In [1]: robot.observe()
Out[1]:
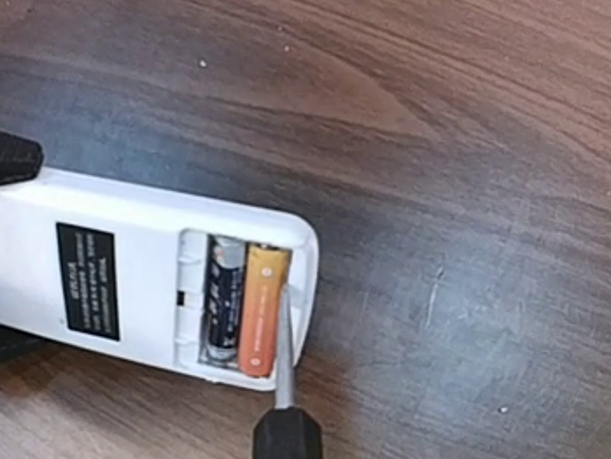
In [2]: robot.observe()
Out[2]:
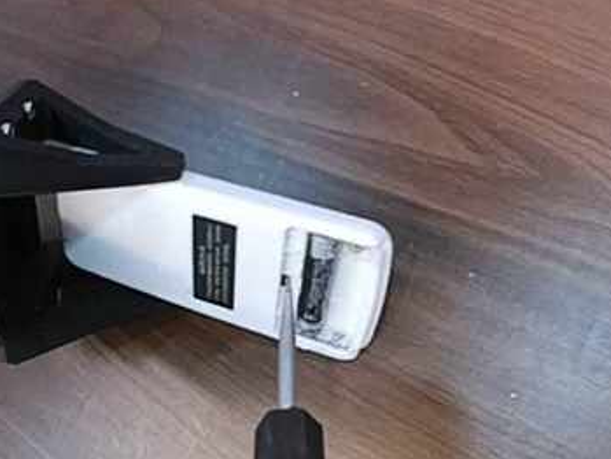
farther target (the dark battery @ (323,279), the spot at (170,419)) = The spot at (170,419)
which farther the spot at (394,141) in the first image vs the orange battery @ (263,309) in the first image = The spot at (394,141) in the first image
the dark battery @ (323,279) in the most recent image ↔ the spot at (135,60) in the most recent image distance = 0.173 m
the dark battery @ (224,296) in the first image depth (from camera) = 0.156 m
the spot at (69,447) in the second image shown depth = 0.250 m
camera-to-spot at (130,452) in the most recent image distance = 0.239 m
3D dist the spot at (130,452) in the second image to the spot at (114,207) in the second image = 0.109 m
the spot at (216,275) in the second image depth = 0.212 m
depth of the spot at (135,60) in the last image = 0.300 m
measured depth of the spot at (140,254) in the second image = 0.220 m
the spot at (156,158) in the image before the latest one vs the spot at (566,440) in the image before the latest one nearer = The spot at (566,440) in the image before the latest one
